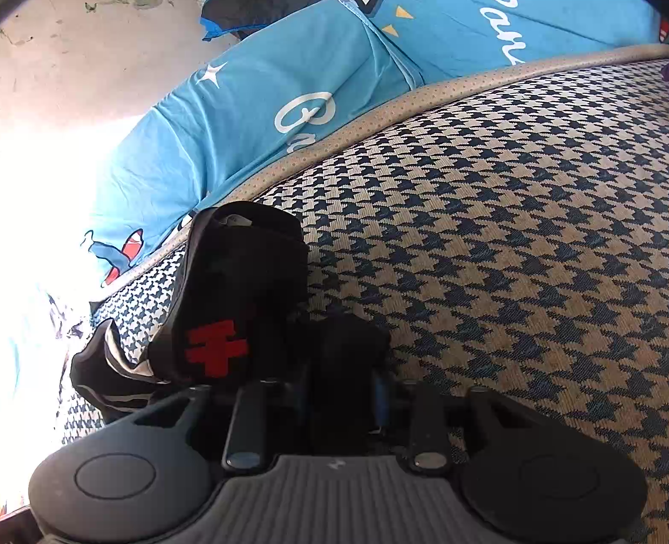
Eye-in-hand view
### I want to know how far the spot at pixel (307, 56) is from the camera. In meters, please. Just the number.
0.304

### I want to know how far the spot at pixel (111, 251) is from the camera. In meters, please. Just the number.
0.425

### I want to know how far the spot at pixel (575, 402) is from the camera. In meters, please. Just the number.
0.097

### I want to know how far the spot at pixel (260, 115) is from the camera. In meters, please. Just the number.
0.339

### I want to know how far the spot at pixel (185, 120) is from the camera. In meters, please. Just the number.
0.336

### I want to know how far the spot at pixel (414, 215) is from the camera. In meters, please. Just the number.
0.215

